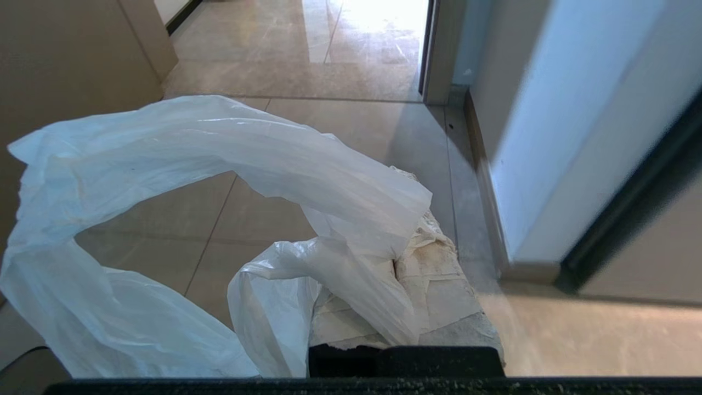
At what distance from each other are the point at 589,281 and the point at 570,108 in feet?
1.225

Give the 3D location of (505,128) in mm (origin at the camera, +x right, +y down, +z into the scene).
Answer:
(362, -166, 828)

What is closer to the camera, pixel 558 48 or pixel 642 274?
pixel 558 48

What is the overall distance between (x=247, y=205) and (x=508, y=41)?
0.778 metres

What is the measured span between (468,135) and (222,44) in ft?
3.827

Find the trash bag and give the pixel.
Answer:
(180, 180)

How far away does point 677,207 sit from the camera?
1.701ft

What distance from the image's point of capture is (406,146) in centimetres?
110.0

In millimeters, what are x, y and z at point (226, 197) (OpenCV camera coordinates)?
(-348, -3, 985)

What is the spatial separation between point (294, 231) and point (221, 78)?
831mm

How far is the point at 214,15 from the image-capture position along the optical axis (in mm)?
1798

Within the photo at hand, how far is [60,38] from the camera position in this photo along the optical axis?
0.897 metres

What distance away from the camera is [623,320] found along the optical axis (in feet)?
2.396

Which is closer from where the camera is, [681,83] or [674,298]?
[681,83]

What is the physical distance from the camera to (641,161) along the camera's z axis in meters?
0.521

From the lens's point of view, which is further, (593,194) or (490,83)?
(490,83)

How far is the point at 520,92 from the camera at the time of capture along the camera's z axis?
74.8 cm

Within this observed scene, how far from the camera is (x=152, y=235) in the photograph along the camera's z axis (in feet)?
2.983
